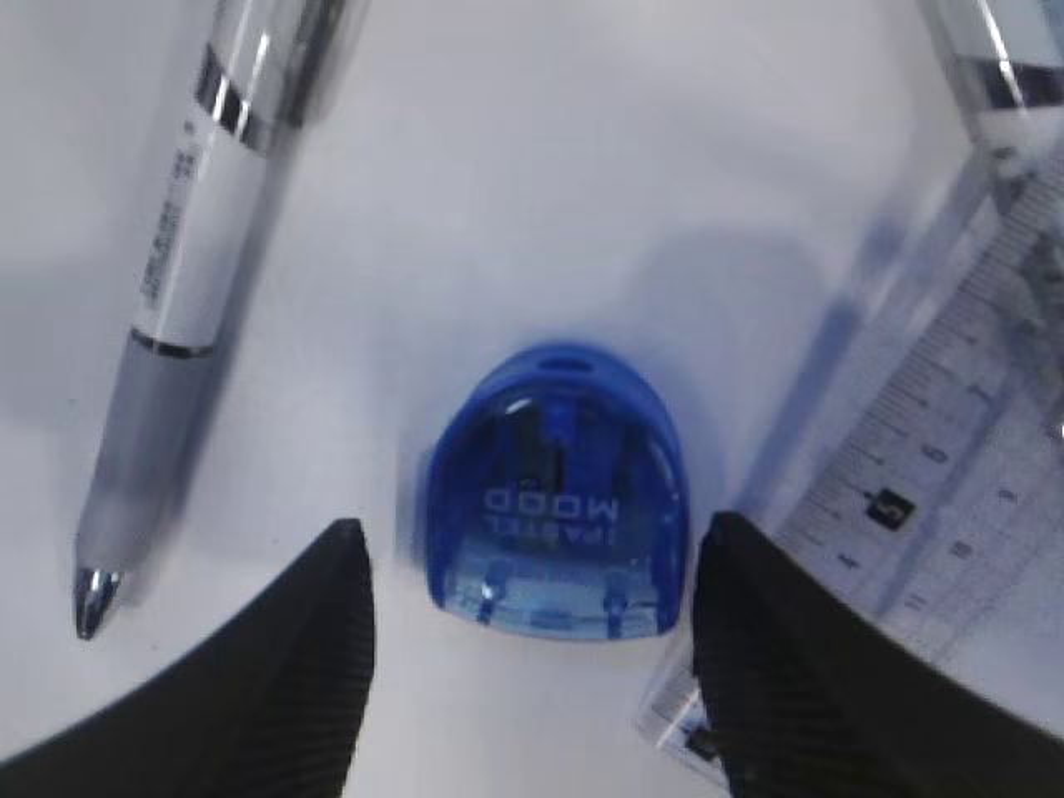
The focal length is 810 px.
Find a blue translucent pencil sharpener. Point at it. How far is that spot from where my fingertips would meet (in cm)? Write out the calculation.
Where the fingertips would meet: at (526, 538), depth ≈ 12.1 cm
Blue translucent pencil sharpener: at (556, 502), depth ≈ 10.8 cm
Forward = object depth - fingertip depth = 10.8 - 12.1 = -1.3 cm
Right of the fingertips ≈ 0.4 cm
Down from the fingertips ≈ -0.7 cm
Total distance = √(forward² + right² + down²) = √((-1.3)² + 0.4² + (-0.7)²) = 1.5 cm
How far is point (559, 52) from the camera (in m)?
0.112
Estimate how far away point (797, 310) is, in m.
0.115
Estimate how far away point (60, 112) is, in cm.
12.5
